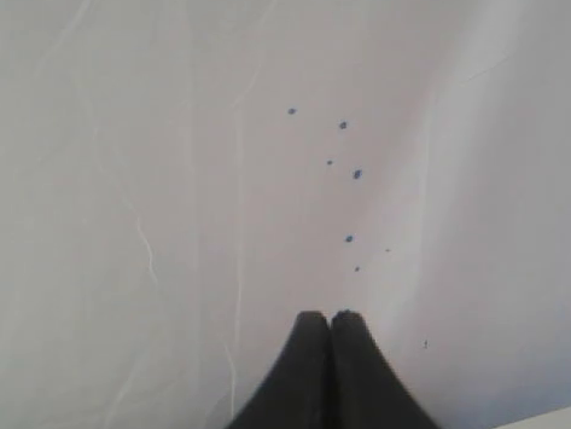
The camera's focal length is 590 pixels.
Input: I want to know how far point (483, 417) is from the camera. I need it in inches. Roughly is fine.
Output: approximately 33 inches
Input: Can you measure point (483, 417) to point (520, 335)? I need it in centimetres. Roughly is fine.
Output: approximately 14 centimetres
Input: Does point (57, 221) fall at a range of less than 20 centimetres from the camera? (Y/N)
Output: N
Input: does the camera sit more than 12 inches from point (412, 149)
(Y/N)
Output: Y
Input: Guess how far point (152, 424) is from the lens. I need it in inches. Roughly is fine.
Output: approximately 25 inches
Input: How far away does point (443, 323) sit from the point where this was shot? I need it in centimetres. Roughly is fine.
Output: approximately 74 centimetres
